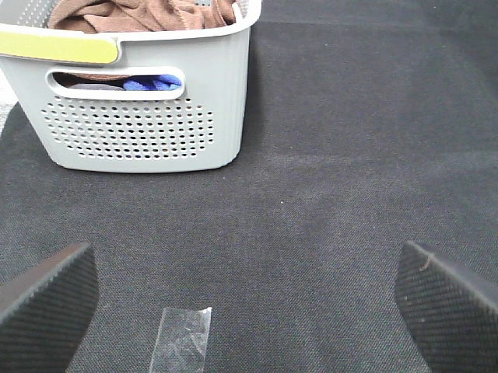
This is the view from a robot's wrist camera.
How far sideways must you move the gripper to be aligned with the grey perforated basket at pixel (141,128)? Report lengths in millimetres. Format: JSON Use signs: + is right.

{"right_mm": -106}

I need to point straight at the yellow-green handle at pixel (58,47). How much left/right, how much up/down? Report lengths in millimetres. Format: JSON Positive means right and down.

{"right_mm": -156, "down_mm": -53}

Forward distance along the tool axis, fingertips to the yellow-green handle at pixel (58,47)? Report lengths in millimetres. Format: JSON

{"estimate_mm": 244}

How much farther forward along the approach axis is the grey perforated basket at pixel (141,128) than the fingertips? Report lengths in millimetres. Format: JSON

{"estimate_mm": 289}

